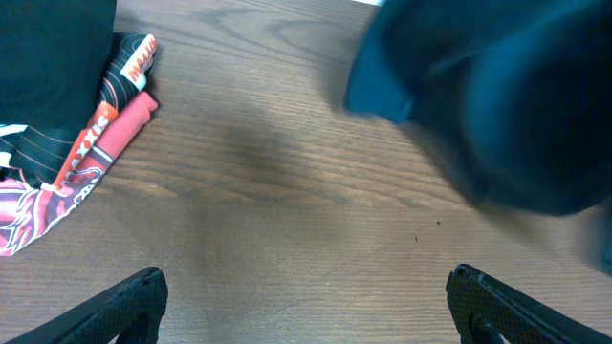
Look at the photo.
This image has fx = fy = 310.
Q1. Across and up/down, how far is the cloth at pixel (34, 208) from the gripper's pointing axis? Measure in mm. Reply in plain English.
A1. You'd move 221 mm left and 63 mm down.

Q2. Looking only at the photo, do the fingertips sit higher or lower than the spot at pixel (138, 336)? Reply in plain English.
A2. In the photo, the fingertips appear higher than the spot at pixel (138, 336).

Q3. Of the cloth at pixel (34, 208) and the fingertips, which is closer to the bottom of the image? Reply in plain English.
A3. The fingertips are closer to the bottom edge than the cloth at pixel (34, 208).

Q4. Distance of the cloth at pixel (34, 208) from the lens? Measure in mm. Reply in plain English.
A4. That's 248 mm.

